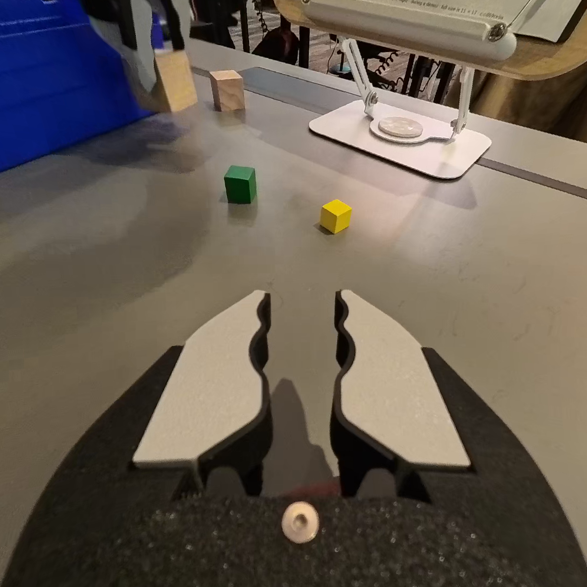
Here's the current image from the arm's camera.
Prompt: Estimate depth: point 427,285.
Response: 244mm.

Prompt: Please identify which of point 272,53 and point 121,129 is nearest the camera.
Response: Point 121,129.

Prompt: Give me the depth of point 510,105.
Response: 1228mm.

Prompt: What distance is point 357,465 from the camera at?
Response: 68mm.

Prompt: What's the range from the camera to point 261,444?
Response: 70mm.

